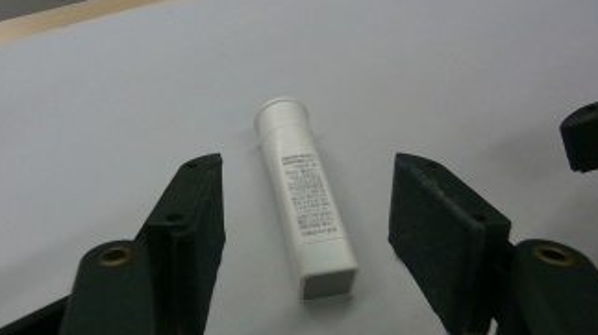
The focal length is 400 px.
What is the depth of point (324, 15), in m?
0.314
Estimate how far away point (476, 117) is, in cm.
22.1
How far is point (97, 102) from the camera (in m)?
0.233
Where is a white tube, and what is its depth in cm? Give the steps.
Position in the image: (304, 200)
Edge pixels: (278, 205), (329, 192)
Apparent span = sqrt((329 - 278)**2 + (205 - 192)**2) = 53 px
Actual span ~ 2.0 cm
Distance from the camera = focal length * actual span / apparent span = 400 * 2.0 / 53 = 15.1 cm
